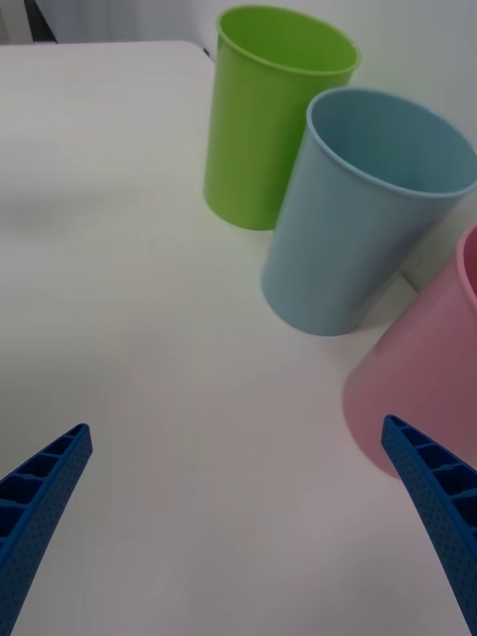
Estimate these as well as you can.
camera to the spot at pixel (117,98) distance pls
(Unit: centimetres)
70.1cm.
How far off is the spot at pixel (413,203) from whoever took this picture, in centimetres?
30.8cm.
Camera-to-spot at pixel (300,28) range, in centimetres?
48.4cm.
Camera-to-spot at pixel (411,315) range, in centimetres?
33.2cm.
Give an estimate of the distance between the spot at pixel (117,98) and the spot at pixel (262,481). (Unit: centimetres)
68.8cm.
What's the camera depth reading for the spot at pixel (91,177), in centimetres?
57.2cm.
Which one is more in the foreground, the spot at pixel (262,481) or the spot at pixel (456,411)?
The spot at pixel (456,411).
